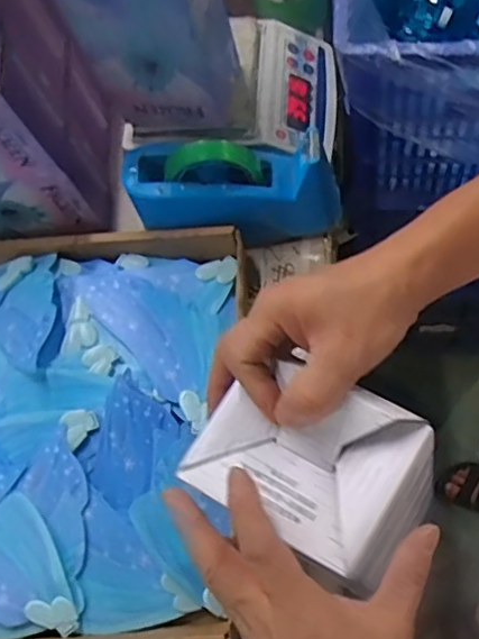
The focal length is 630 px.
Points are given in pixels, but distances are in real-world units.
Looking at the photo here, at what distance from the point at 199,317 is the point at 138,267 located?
88 mm

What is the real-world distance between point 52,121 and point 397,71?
1.137ft

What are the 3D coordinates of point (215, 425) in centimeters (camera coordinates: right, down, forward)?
(-1.1, 5.8, 34.4)

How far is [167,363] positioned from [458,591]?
88.5cm

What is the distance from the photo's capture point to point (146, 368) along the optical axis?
0.593 meters

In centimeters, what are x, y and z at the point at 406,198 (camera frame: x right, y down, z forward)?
(24.1, -17.1, 88.0)

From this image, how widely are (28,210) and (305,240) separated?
0.290m

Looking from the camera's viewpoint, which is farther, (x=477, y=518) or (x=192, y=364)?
(x=477, y=518)

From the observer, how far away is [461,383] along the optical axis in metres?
1.267

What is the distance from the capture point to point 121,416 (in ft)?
1.858

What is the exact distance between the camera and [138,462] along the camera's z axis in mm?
557

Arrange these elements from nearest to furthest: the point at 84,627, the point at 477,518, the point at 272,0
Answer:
the point at 84,627 → the point at 272,0 → the point at 477,518

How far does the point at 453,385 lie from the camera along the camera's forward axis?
127.4cm

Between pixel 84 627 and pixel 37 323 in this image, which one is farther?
pixel 37 323

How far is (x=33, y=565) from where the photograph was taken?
1.777ft

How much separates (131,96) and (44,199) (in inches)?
5.44

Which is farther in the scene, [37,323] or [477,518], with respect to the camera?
[477,518]

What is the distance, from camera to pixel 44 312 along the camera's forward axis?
607mm

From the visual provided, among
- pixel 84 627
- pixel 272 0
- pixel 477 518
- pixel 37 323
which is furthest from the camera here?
pixel 477 518

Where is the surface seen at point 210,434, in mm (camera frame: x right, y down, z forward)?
(-14, 63, 342)

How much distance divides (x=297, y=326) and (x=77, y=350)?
328mm

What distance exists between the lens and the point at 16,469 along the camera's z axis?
22.25 inches

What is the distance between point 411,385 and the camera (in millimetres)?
1280
